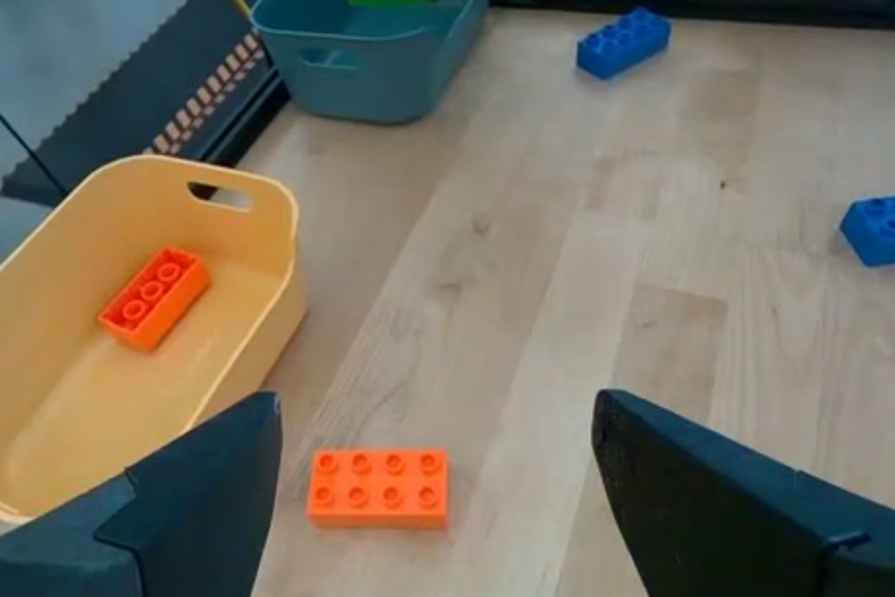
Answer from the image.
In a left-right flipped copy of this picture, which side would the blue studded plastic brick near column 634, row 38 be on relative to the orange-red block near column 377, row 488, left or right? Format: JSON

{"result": "left"}

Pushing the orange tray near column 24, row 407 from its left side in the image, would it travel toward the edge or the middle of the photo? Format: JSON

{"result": "the middle"}

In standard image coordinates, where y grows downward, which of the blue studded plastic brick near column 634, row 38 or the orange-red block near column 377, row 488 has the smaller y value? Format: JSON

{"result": "the blue studded plastic brick"}

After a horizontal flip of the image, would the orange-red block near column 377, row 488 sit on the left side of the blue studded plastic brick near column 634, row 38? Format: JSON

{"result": "no"}

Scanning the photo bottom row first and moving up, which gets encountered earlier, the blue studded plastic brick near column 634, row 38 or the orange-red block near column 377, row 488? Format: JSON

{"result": "the orange-red block"}

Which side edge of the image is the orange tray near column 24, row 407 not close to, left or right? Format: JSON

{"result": "right"}

